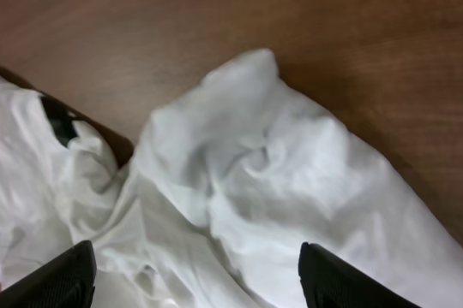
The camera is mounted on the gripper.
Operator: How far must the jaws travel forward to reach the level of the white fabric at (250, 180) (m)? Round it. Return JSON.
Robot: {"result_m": 0.08}
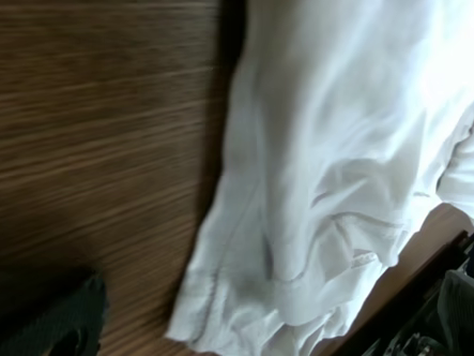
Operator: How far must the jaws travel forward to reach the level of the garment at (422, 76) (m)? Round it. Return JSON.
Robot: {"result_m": 0.05}
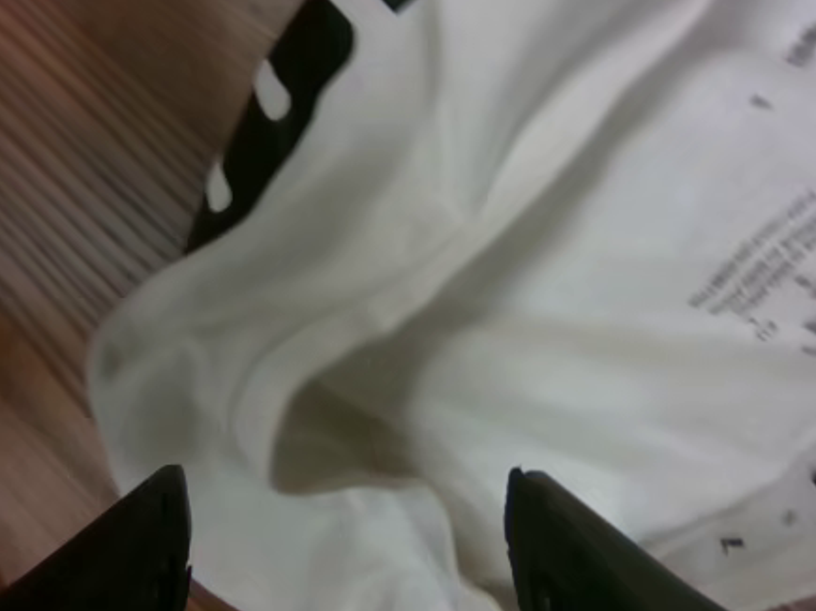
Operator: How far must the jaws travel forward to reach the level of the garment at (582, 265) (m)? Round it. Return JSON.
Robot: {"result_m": 0.04}
